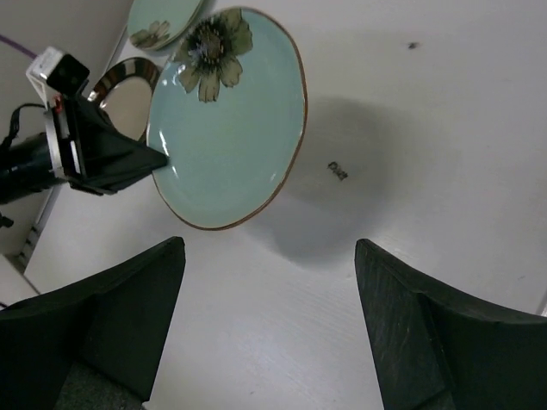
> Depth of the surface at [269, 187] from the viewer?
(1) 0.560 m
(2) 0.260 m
2
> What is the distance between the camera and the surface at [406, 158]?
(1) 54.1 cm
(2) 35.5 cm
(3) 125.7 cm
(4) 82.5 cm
2
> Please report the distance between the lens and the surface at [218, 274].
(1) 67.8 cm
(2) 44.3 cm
2
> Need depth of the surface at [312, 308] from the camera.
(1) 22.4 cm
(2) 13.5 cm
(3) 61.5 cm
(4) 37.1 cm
4
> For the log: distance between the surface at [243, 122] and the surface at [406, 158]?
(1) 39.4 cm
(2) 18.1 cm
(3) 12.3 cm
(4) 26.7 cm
2
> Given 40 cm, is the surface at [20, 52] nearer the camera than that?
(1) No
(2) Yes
1
